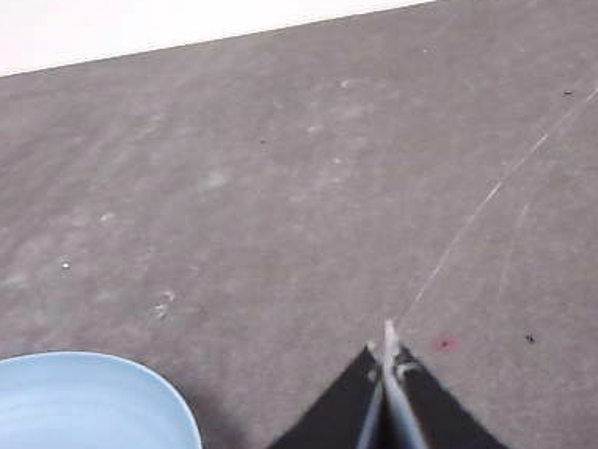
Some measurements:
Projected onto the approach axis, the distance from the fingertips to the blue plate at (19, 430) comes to 141mm.
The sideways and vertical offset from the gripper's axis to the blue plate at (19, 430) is 159mm left and 123mm down.
